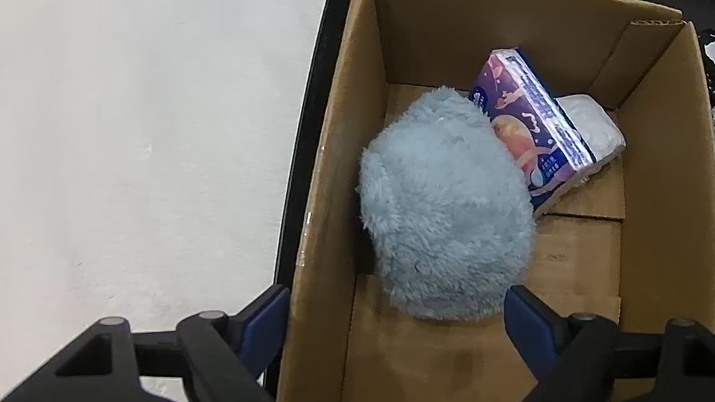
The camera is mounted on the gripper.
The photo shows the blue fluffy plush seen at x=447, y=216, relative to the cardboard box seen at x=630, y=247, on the left.
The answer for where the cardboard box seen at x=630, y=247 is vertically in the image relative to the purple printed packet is down.
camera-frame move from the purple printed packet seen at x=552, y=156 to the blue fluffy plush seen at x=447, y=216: 2.0 inches to the left, 0.9 inches down and 1.1 inches back
